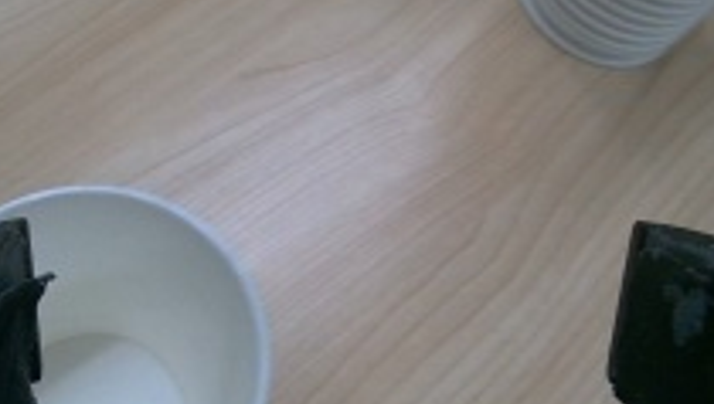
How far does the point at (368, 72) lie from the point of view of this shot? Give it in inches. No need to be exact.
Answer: 11
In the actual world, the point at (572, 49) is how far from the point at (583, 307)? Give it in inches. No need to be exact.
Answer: 4
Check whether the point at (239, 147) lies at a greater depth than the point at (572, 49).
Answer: No
